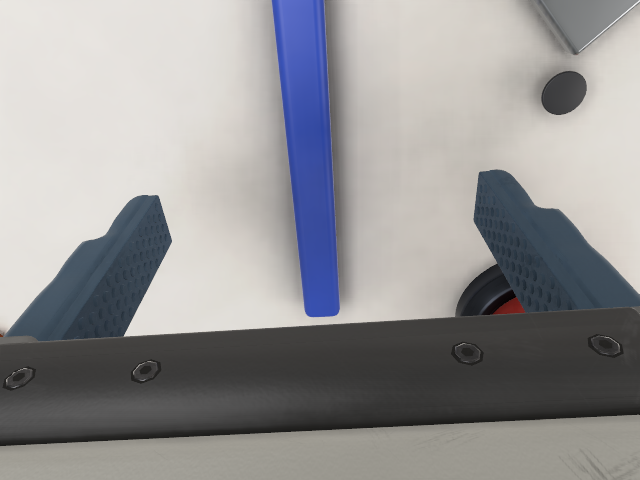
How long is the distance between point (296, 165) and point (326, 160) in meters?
0.012

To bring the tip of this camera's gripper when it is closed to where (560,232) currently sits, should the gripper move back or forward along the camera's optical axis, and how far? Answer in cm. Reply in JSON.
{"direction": "back", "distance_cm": 4.5}

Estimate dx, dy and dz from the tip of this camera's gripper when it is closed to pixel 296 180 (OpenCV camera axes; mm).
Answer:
(-9, -13, 24)

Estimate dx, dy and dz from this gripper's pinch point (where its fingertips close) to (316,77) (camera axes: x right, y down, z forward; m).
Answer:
(-0.001, -0.047, 0.001)

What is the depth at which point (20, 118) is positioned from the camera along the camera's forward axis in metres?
0.188

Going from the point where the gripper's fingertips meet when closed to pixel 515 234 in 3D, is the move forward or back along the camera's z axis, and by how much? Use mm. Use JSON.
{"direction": "back", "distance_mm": 37}

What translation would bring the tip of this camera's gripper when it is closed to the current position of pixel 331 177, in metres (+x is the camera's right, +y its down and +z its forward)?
(0.005, -0.014, 0.024)

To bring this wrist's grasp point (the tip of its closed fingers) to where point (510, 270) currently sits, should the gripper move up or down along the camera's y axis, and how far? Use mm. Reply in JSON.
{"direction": "down", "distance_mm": 20}

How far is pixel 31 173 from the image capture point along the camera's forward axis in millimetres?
201

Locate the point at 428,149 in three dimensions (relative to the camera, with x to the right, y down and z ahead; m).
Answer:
(0.046, -0.039, 0.194)

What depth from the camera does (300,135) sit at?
0.579 ft

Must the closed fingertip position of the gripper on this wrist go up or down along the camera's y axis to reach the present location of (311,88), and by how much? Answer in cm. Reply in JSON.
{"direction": "up", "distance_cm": 4.4}

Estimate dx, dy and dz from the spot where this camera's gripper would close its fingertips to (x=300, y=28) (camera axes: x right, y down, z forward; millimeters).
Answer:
(-6, -61, -7)

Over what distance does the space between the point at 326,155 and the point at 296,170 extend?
0.014 meters

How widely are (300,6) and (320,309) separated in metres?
0.133

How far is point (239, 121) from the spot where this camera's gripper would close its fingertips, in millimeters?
55

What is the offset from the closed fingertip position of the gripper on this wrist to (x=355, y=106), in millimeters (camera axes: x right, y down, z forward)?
(15, -42, 21)

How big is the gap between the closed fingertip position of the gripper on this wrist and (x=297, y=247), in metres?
0.060

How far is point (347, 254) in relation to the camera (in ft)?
0.732

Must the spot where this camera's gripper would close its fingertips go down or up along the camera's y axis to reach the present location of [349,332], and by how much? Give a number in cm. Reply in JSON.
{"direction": "down", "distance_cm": 2.7}
